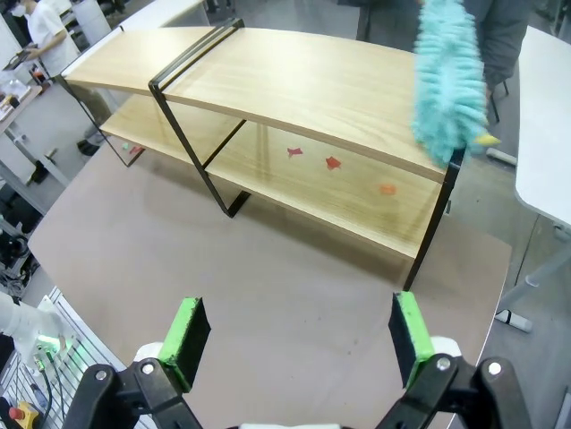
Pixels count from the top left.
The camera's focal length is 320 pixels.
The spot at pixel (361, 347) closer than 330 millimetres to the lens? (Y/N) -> N
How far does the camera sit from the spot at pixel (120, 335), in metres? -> The distance between the lens and the spot at pixel (120, 335) is 0.600 metres.
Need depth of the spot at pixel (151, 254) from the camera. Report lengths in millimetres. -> The spot at pixel (151, 254) appears at a camera distance of 696 millimetres.
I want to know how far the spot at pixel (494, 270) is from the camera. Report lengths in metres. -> The spot at pixel (494, 270) appears at a camera distance of 0.531 metres.
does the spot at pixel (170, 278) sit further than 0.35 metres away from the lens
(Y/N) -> Y
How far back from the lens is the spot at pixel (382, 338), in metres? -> The camera is separated from the spot at pixel (382, 338) by 0.515 metres.
